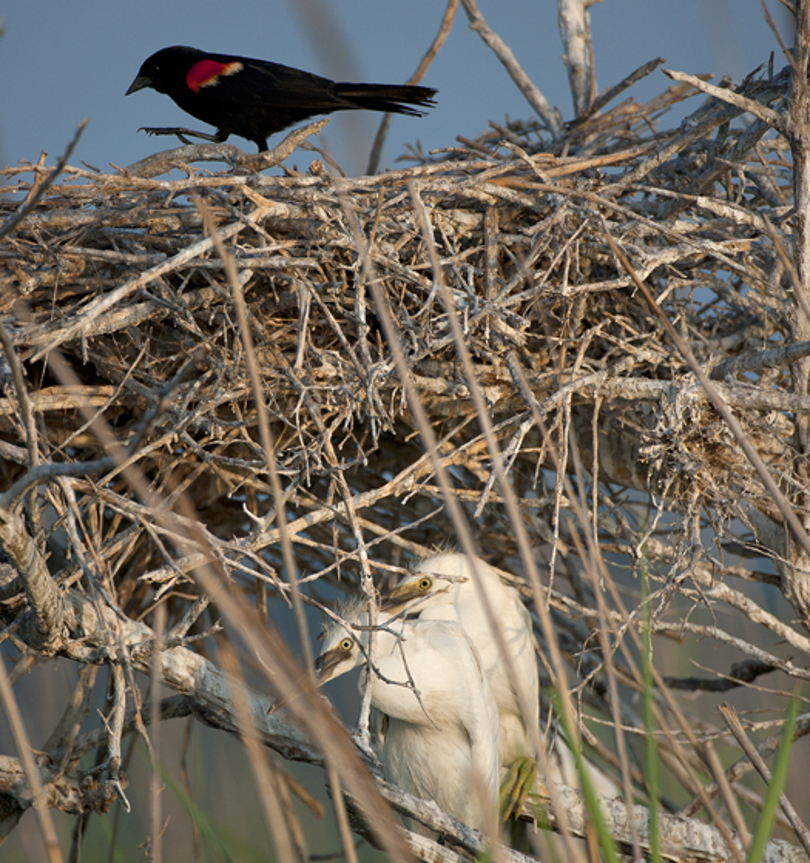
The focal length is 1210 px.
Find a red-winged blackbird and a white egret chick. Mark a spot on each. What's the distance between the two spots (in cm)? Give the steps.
Red-winged blackbird: at (259, 94), depth ~ 86.9 cm
White egret chick: at (514, 626), depth ~ 83.7 cm
Offset across the image ~ 41.9 cm
Depth offset = 86.9 - 83.7 = 3.2 cm
Straight-line distance = sqrt(offset across the image**2 + depth offset**2) = sqrt(41.9**2 + 3.2**2) = 42.0 cm
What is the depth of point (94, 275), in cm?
75.1
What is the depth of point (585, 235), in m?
0.766
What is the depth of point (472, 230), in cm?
78.6
